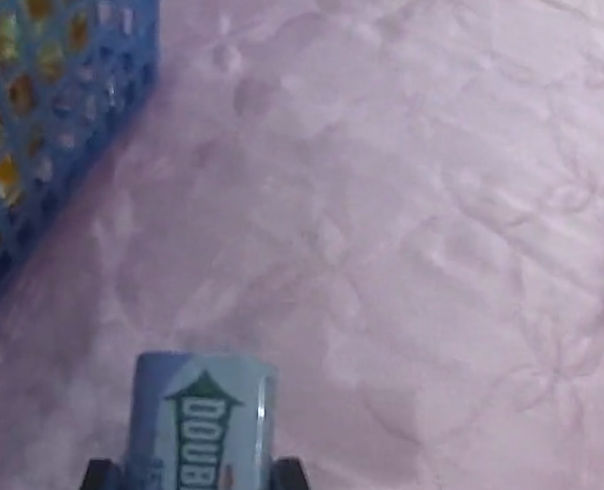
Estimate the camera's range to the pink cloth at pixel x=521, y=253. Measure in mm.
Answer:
180 mm.
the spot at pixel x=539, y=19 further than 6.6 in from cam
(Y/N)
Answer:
Y.
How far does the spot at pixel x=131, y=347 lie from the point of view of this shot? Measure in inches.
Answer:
5.8 in.
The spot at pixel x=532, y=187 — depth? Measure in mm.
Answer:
194 mm.
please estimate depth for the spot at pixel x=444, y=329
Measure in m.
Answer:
0.163 m.
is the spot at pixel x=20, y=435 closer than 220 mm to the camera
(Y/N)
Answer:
Y.
